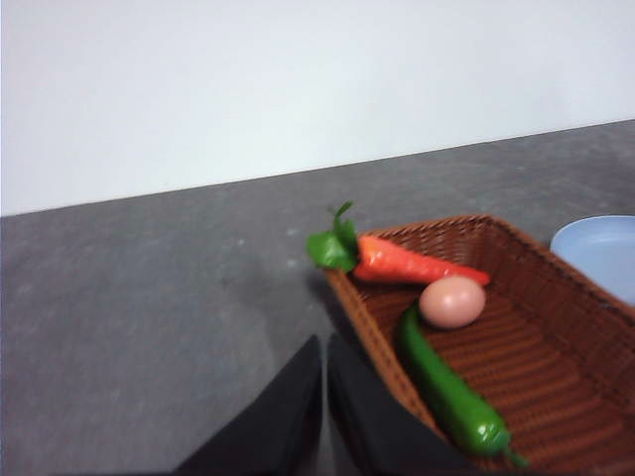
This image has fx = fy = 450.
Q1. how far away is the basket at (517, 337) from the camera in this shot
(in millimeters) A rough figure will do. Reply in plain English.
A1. The basket at (517, 337) sits about 386 mm away.

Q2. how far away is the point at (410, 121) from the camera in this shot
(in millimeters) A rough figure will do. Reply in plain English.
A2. The point at (410, 121) sits about 798 mm away.

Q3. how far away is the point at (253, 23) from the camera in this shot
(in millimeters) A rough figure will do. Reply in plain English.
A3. The point at (253, 23) sits about 651 mm away.

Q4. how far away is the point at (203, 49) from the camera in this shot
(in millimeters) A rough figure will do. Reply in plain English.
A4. The point at (203, 49) sits about 647 mm away.

